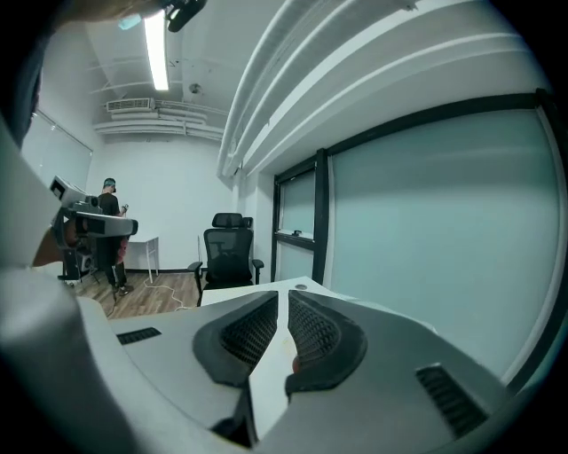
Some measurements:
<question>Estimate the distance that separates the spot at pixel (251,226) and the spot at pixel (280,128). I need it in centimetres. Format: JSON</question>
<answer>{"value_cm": 142.0}</answer>
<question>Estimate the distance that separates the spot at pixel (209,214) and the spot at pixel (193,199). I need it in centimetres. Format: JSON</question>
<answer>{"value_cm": 43.9}</answer>
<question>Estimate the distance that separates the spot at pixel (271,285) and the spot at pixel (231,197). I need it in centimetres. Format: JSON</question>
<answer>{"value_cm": 242.8}</answer>
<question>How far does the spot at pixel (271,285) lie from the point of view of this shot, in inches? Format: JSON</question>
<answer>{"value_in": 28.7}</answer>
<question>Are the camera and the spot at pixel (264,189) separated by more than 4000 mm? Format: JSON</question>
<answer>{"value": false}</answer>
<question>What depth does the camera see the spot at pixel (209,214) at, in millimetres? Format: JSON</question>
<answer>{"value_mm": 2510}</answer>
